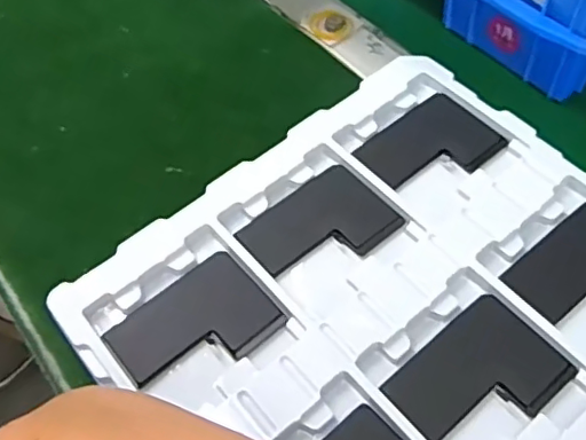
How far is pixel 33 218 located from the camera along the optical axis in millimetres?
456

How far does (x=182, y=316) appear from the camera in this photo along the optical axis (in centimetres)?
39.0

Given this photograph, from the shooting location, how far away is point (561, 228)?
408mm

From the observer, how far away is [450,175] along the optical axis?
434 millimetres

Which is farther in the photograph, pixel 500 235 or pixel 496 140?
pixel 496 140

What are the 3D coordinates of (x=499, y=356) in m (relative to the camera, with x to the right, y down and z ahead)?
(0.118, 0.078, 0.365)

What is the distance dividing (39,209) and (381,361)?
0.871 feet

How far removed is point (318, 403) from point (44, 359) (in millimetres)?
170

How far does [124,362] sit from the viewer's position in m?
0.375

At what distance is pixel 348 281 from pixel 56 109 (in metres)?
0.279

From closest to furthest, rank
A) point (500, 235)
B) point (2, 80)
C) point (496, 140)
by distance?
point (500, 235) → point (496, 140) → point (2, 80)

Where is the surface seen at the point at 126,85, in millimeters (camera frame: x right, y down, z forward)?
(-131, -106, 507)

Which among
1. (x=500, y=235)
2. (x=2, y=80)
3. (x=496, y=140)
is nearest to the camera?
(x=500, y=235)

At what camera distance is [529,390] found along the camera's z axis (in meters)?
0.352

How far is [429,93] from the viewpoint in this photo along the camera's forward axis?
476mm

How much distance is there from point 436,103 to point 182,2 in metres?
0.249

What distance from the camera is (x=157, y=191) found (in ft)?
1.512

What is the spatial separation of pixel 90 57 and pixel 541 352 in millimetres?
410

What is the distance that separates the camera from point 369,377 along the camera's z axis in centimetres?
35.8

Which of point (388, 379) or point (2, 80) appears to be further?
point (2, 80)

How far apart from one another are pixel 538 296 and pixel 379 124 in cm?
16.3

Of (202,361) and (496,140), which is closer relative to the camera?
(202,361)

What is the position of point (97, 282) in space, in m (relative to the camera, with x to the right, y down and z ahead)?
(-0.120, 0.039, 0.398)
